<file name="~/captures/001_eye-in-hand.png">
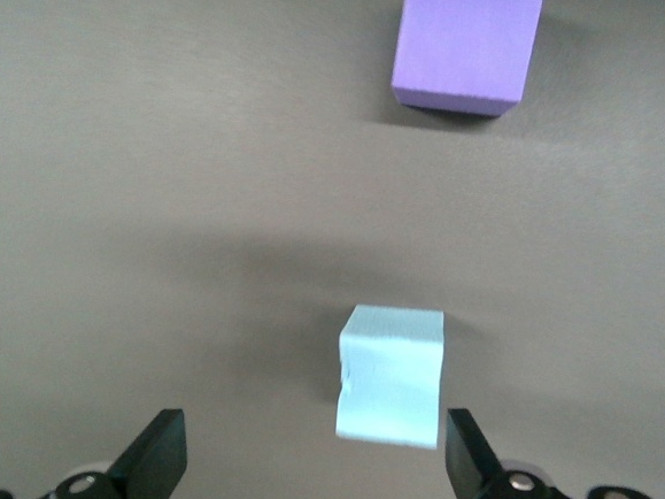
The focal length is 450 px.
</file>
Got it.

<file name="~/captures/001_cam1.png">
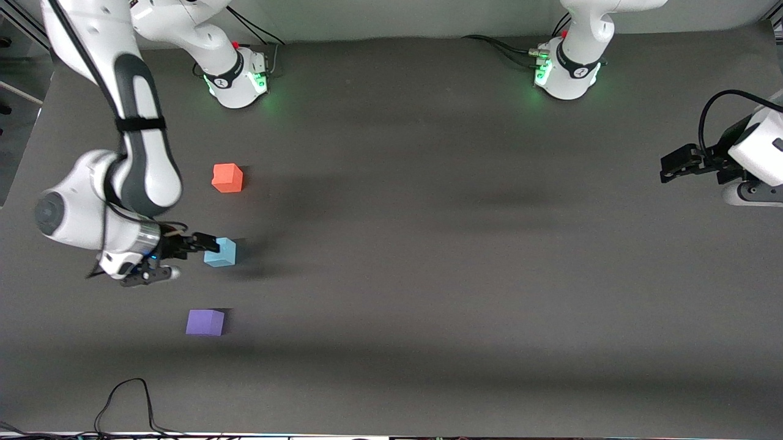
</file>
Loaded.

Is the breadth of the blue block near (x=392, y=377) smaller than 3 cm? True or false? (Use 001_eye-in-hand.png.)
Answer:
false
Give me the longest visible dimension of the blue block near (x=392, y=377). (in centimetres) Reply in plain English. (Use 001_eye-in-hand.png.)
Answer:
About 8.4 cm.
